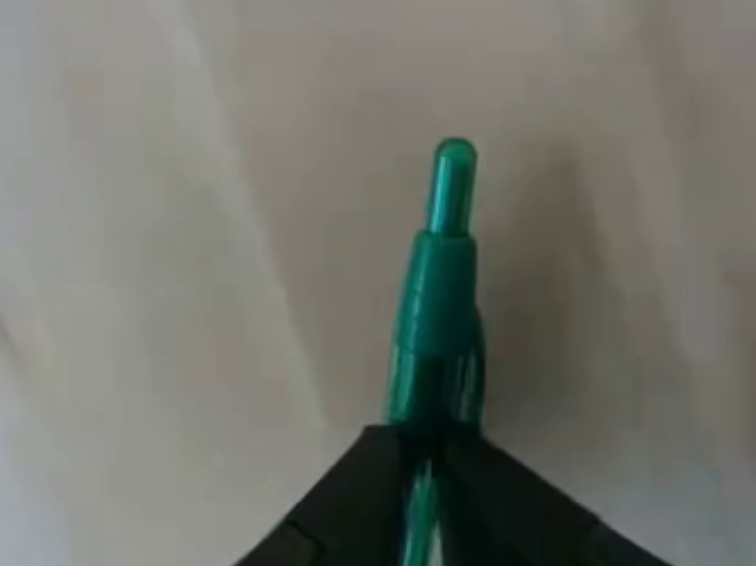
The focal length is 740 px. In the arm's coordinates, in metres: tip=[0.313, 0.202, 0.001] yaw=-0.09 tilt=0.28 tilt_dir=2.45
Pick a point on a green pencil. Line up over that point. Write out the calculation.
Green pencil: at (430, 310)
Where the gripper would land: (443, 437)
Offset right in the picture ~ 0.000 m
Offset up in the picture ~ 0.024 m
Picture right, in the arm's axes = (cos(yaw), sin(yaw)) = (cos(-0.09), sin(-0.09)) = (0.996, -0.090)
Picture up, in the arm's axes = (-sin(yaw), cos(yaw)) = (0.090, 0.996)
Move = offset right * picture right + offset up * picture up = 0.000 * (0.996, -0.090) + 0.024 * (0.090, 0.996) = (0.002, 0.024) m
New position = tip + move = (0.313, 0.202) + (0.002, 0.024) = (0.315, 0.226) m
Length of the move = sqrt(0.002**2 + 0.024**2) = 0.024 m
Lined up to begin with (within 0.02 m)? 0.024 >= 0.02, so no
